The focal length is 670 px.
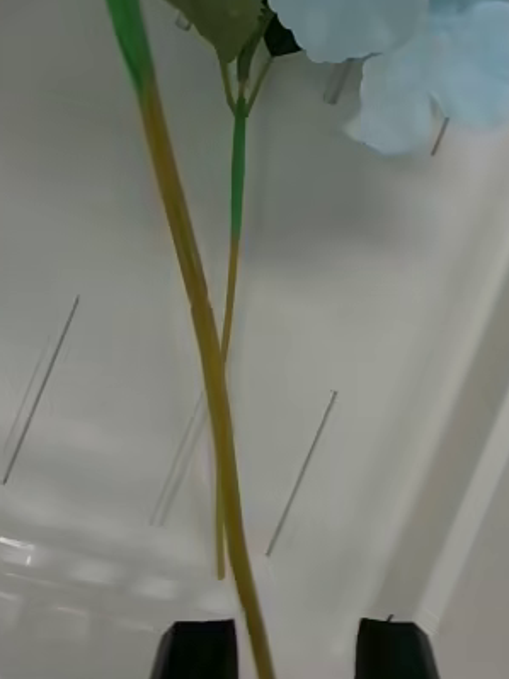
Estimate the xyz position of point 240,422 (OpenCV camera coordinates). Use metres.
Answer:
(-0.005, 0.033, 0.270)

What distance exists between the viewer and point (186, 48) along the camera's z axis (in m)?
0.24

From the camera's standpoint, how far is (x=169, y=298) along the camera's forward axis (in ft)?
0.84

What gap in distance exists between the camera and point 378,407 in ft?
0.93

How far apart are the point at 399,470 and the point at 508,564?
0.08 m

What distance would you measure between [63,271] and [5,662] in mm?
130

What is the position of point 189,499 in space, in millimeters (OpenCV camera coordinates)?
(-25, 63, 268)

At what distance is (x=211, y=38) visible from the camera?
22.7 centimetres

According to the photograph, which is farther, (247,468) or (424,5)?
(247,468)

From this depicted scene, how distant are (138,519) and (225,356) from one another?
7.2 centimetres

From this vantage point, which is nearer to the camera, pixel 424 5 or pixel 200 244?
pixel 424 5

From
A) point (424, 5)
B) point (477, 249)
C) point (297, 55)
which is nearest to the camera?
point (424, 5)

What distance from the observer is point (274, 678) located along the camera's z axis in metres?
0.29

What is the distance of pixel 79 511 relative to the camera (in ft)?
0.85

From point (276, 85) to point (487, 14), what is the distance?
0.299 ft

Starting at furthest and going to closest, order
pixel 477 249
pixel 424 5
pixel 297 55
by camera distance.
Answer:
pixel 477 249 → pixel 297 55 → pixel 424 5

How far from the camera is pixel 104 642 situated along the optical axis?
0.25 meters

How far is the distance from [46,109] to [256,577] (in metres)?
0.20

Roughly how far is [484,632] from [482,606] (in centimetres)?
1.4

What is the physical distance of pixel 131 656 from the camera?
245 millimetres

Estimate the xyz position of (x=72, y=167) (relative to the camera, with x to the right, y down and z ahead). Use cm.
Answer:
(-6.5, -6.2, 24.0)

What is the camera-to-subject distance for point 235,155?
0.820ft
